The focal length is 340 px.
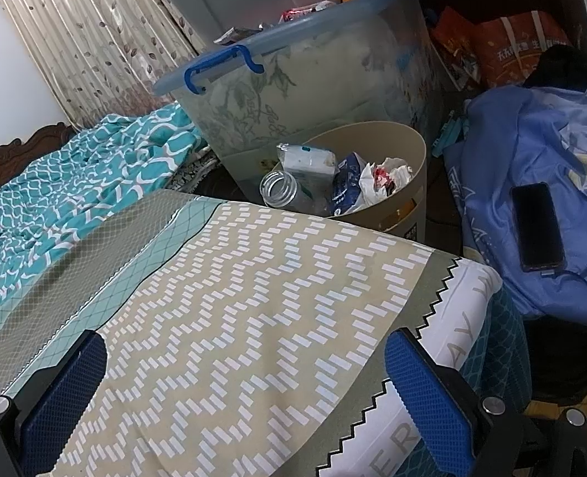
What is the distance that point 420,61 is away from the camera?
0.606m

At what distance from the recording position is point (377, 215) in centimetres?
34.3

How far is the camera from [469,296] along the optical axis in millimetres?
197

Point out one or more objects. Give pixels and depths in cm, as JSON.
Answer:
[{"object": "bed", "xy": [246, 302], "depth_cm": 27.4}, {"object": "bin", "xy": [406, 196], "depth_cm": 34.8}]

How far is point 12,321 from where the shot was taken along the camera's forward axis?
1.515ft

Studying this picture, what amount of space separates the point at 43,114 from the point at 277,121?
7.789ft

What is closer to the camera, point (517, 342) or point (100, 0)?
point (517, 342)

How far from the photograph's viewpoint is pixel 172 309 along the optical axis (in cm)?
30.5

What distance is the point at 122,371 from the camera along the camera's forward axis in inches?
10.16

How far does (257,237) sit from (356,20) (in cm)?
31.0

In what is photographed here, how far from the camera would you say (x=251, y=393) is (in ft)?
0.665

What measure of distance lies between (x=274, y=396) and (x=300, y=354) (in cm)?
3.4

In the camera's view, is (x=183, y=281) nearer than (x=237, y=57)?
Yes

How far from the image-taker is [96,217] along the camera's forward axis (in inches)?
25.65

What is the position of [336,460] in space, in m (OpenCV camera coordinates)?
(0.026, 0.114, 0.151)

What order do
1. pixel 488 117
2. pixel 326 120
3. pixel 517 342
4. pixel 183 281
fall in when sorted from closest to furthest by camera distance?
pixel 517 342, pixel 183 281, pixel 326 120, pixel 488 117

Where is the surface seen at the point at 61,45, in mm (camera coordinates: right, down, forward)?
(-1409, -1249, 1540)

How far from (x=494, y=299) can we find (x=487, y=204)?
37.2 centimetres
